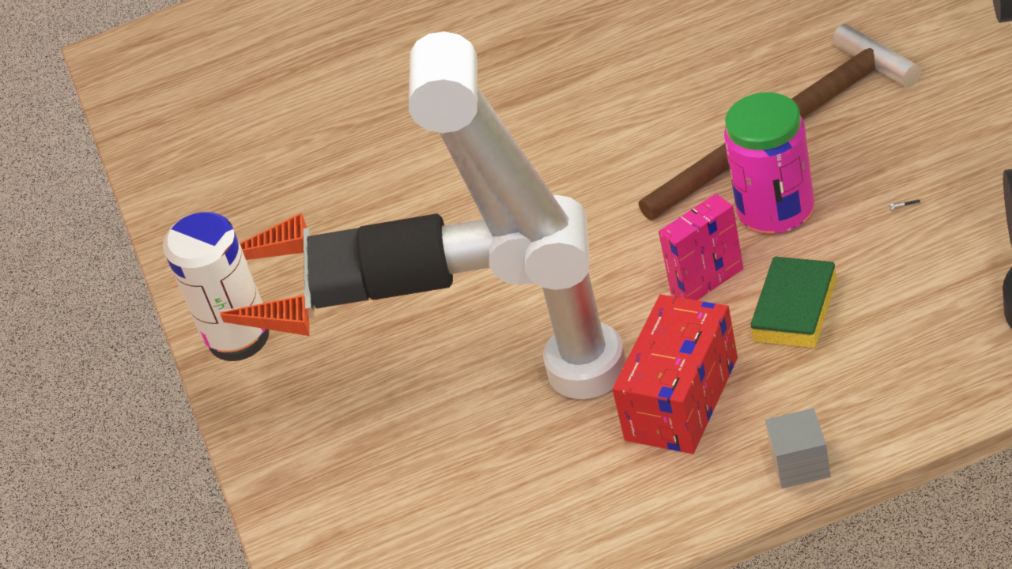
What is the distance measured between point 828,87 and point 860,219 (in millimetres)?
189

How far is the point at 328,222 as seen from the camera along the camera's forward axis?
2.368m

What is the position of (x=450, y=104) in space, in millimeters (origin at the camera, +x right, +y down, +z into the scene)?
(-48, -153, 1854)

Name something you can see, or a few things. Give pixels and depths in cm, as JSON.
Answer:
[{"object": "sponge", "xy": [794, 302], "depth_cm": 211.3}, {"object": "block", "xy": [798, 448], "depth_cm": 195.4}]

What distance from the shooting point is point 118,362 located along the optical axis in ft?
11.422

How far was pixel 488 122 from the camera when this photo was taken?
6.209ft

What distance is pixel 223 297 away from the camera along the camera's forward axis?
2.008 metres

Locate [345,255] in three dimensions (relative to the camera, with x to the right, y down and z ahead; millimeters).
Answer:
(-149, -27, 2021)

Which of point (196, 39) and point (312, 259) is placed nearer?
point (312, 259)

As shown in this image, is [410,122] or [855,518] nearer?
[410,122]

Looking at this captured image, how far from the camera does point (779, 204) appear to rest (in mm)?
2185

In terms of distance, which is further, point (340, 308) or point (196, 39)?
point (196, 39)

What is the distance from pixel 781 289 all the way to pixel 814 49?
399mm

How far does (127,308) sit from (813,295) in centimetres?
172.3

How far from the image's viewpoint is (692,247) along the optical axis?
2.128 metres

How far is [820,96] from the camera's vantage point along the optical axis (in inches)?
91.65

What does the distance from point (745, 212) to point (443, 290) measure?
1.057 ft

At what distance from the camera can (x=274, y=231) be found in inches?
81.66
